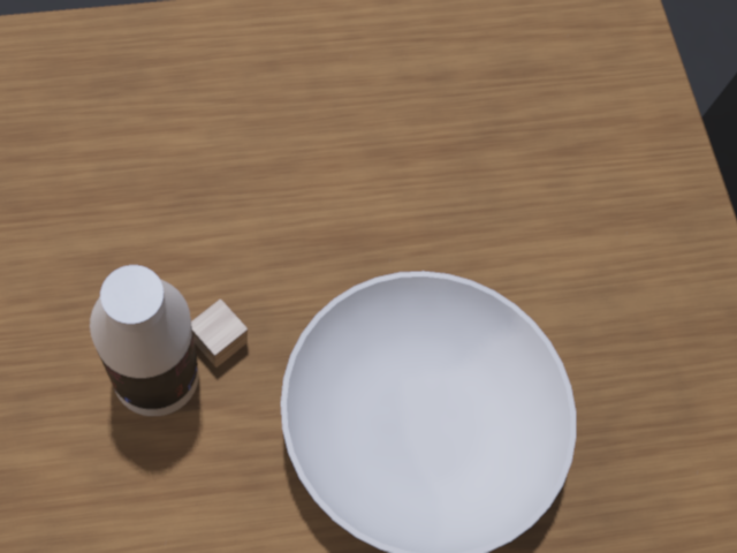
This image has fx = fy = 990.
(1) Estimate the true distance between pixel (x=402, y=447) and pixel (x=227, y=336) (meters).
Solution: 0.12
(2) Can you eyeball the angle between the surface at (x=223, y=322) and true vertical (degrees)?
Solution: 90
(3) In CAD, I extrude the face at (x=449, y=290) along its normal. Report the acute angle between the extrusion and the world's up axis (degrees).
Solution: 62
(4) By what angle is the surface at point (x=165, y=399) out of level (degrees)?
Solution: 90
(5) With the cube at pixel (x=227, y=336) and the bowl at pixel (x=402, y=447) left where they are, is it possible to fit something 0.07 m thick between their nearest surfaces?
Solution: no
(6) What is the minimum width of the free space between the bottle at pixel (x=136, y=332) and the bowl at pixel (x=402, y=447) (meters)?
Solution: 0.05
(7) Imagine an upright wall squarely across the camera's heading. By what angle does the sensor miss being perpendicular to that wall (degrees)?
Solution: 24
